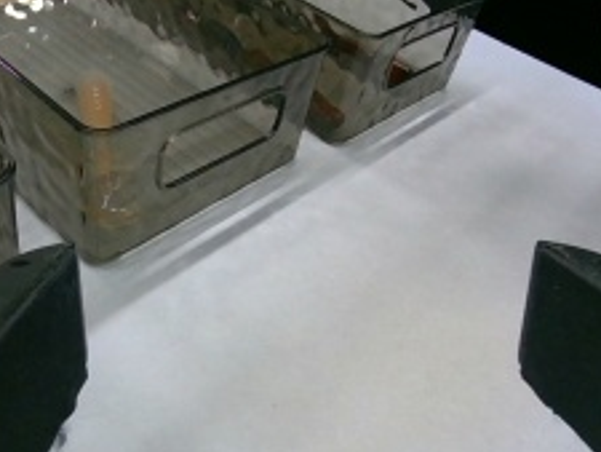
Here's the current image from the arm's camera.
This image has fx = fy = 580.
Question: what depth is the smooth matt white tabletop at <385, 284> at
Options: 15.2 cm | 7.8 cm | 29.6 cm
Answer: 29.6 cm

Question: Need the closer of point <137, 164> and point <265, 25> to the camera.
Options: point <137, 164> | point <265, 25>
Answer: point <137, 164>

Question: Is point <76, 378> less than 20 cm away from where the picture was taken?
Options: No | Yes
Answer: Yes

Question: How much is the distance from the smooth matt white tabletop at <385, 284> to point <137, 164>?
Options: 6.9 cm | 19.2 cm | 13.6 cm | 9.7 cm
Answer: 13.6 cm

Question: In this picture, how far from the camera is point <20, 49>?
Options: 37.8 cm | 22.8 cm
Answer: 37.8 cm

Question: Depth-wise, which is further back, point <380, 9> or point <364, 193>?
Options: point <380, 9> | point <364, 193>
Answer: point <380, 9>

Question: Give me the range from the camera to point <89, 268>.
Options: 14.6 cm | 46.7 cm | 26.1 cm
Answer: 26.1 cm

